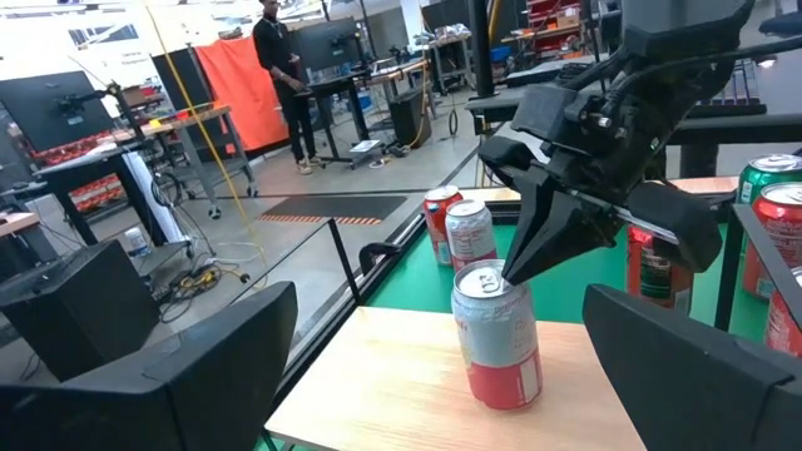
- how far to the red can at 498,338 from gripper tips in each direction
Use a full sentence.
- The end effector reaches the red can at 498,338 with its fingertips after moving 6.2 cm to the right, 13.2 cm down and 17.0 cm forward.
